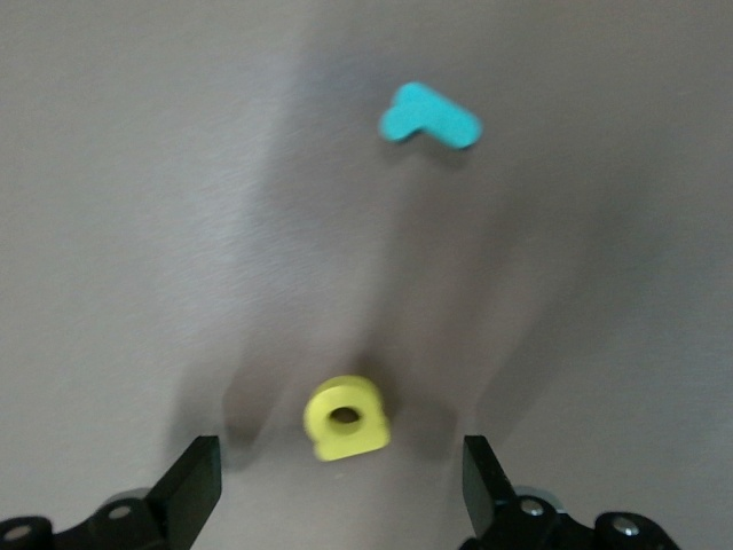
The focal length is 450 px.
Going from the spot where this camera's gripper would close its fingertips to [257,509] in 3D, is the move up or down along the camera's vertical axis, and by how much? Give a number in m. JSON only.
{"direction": "down", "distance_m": 0.019}

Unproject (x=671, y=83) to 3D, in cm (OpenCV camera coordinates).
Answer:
(8.9, -5.8, 12.9)

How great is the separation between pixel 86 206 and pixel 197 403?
0.073 m

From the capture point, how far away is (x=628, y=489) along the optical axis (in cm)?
15.3

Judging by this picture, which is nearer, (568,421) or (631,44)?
(631,44)

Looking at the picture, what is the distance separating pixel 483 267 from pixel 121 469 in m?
0.142

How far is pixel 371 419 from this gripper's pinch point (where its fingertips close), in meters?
0.030

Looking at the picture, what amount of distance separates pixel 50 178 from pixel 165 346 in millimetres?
63

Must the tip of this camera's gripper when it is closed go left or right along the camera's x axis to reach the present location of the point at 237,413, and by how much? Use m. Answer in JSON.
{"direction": "left", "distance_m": 0.034}

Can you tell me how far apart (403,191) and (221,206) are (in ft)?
0.185

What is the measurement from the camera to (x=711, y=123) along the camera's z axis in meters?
0.131

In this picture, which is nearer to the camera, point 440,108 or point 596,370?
point 440,108

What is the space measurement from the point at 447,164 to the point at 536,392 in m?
0.080

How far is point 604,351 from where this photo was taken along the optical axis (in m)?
0.144

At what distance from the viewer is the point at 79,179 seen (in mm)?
136

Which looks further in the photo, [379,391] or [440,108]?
[379,391]

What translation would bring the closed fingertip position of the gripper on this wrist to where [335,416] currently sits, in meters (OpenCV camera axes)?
(-0.001, -0.017, -0.016)

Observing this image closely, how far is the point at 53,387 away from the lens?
0.149 meters

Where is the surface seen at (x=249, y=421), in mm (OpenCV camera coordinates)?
(-41, 48, 150)

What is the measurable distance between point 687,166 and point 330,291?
116 mm

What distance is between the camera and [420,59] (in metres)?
0.129

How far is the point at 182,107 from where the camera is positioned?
132 mm

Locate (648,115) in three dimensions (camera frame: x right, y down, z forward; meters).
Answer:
(0.083, -0.049, 0.131)

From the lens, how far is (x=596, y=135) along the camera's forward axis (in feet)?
0.434

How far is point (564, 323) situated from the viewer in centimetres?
14.3
